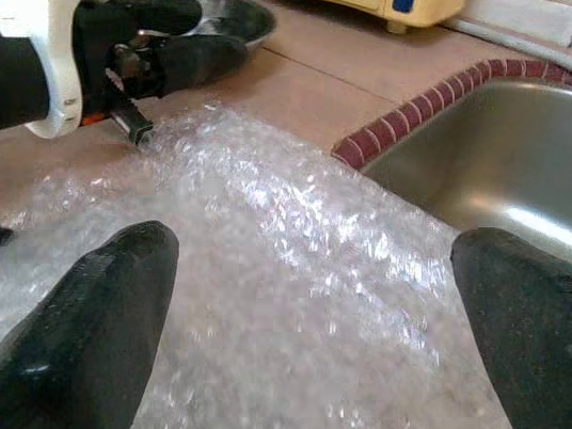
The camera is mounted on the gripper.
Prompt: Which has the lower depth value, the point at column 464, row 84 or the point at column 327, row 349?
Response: point at column 327, row 349

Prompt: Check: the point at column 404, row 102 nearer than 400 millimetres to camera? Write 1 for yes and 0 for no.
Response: 1

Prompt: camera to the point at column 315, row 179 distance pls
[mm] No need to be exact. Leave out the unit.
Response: 192

